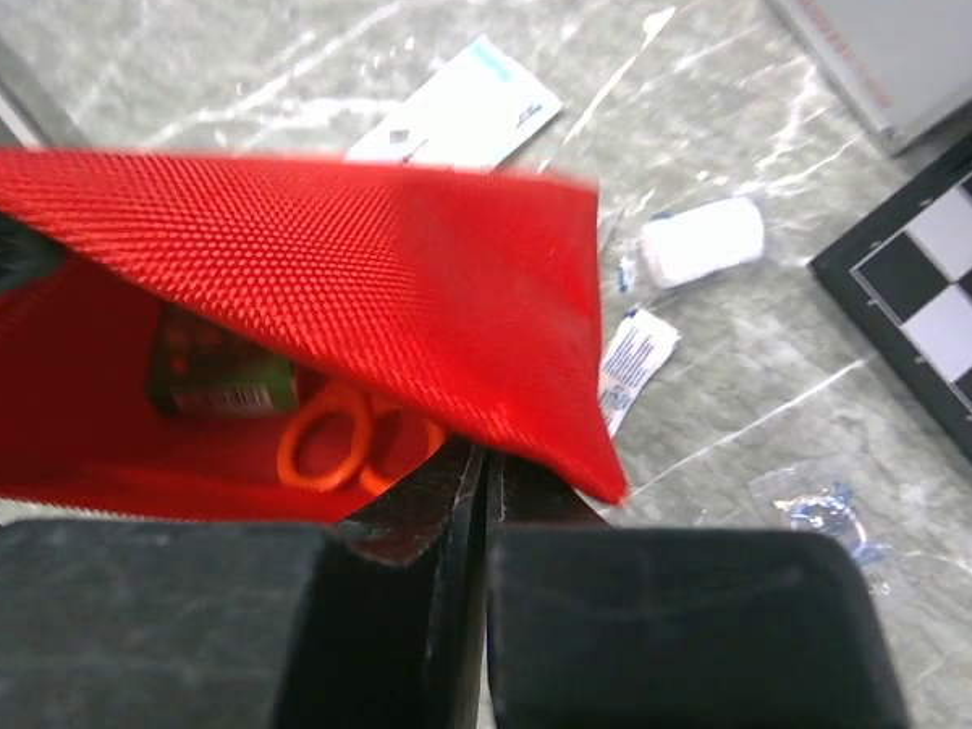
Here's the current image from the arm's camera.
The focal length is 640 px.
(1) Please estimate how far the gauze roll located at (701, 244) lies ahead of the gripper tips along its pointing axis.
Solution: Counting only the direction the gripper points, the gauze roll located at (701, 244) is ahead of the jaw tips by 0.15 m.
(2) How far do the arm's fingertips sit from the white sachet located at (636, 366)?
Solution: From the fingertips, the distance to the white sachet located at (636, 366) comes to 0.18 m.
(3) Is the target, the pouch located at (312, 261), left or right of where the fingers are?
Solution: To center on the pouch located at (312, 261), the arm must translate left.
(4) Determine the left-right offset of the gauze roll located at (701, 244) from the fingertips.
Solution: I need to move sideways to line up with the gauze roll located at (701, 244), and the move is 0.09 m to the right.
